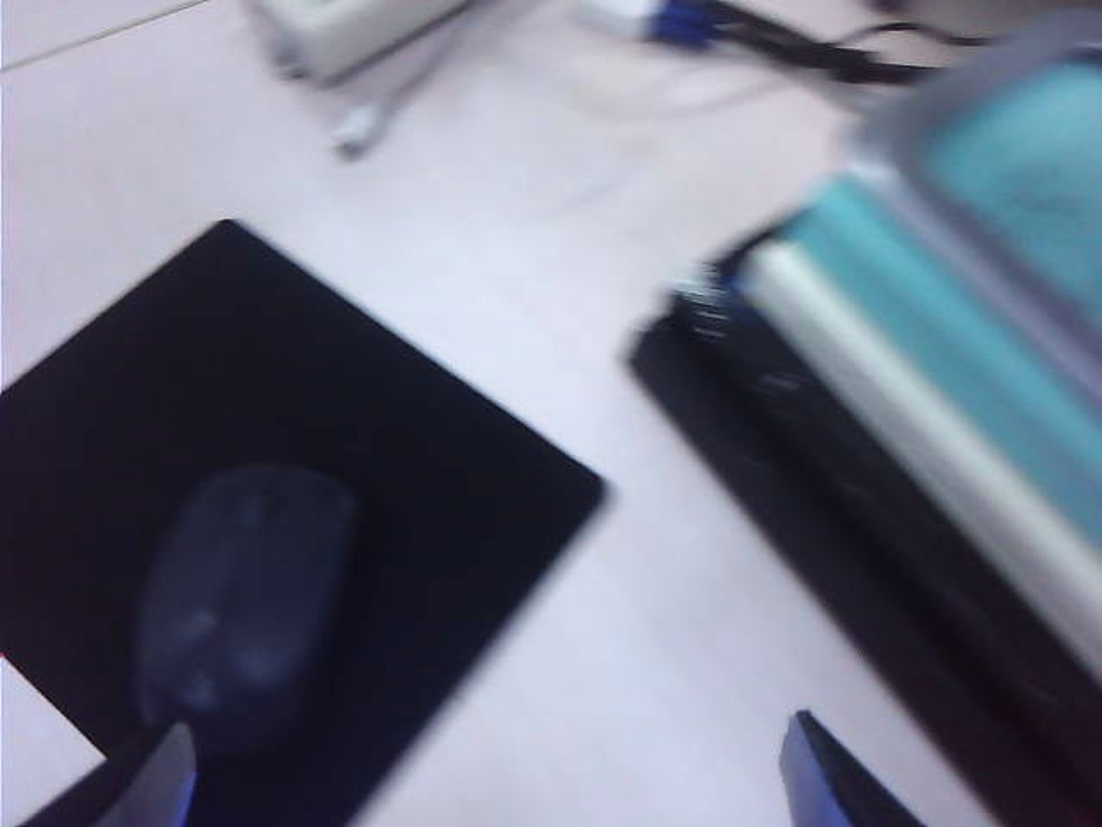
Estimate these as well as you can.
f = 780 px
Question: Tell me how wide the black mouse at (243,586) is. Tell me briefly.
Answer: Maybe 6.0 centimetres.

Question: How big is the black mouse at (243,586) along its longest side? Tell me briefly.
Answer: around 9.5 centimetres

